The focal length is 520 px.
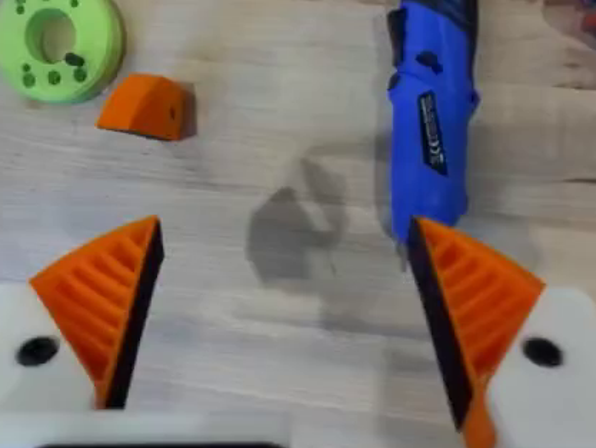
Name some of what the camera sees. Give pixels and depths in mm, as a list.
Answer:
- blue screwdriver (433, 99): 313 mm

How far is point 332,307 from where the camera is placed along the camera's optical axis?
37.3 centimetres

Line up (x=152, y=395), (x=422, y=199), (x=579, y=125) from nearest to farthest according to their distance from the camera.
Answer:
(x=422, y=199) < (x=579, y=125) < (x=152, y=395)

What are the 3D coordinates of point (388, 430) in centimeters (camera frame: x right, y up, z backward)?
(6.4, -14.7, -37.8)

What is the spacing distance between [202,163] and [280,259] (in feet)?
0.290

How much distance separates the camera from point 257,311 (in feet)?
1.240

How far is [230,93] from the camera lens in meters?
0.364

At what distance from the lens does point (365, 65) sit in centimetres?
35.5

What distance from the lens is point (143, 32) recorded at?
1.199 feet

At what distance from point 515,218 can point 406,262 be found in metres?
0.078

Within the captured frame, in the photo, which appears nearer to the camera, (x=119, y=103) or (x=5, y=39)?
(x=119, y=103)

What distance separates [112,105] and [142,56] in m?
0.089

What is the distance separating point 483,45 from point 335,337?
0.731 ft

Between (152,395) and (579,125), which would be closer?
(579,125)

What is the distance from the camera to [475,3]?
318 mm

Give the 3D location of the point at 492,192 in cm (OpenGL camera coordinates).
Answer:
(13.1, 2.1, -35.6)

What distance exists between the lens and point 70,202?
38.3 cm

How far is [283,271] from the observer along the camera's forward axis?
37.4cm
